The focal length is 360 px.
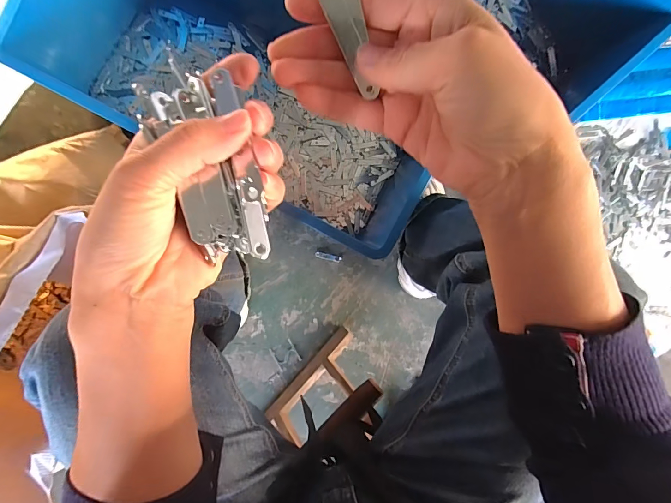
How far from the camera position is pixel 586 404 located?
195mm

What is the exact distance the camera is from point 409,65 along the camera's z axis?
0.512 ft

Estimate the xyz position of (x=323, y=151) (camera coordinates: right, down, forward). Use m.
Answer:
(-0.024, -0.189, 0.684)

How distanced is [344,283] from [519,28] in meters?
0.591

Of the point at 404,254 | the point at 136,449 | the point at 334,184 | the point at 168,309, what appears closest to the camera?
the point at 168,309

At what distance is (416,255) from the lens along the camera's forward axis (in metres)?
0.537

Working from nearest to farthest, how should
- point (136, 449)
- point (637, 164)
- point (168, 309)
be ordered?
1. point (168, 309)
2. point (136, 449)
3. point (637, 164)

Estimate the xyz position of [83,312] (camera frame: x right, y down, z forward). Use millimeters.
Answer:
(-110, 26, 153)

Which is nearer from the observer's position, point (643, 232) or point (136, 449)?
point (136, 449)

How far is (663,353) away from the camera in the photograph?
2.674ft

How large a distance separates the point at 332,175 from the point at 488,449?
1.694ft

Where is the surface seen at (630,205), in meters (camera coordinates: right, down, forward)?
(0.604, -0.095, 0.750)

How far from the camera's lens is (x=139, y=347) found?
0.166 metres

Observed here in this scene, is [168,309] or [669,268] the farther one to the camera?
[669,268]

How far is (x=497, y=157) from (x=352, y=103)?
0.247 feet

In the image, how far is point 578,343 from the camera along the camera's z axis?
18.7cm

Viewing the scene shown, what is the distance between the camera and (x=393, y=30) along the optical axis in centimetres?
17.2

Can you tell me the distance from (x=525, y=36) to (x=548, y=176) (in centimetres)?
71.9

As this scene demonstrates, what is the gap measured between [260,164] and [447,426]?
11.95 inches

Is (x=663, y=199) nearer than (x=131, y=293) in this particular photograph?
No

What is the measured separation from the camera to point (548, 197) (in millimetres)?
161

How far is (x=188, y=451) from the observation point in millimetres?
216

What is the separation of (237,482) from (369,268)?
1.578 feet
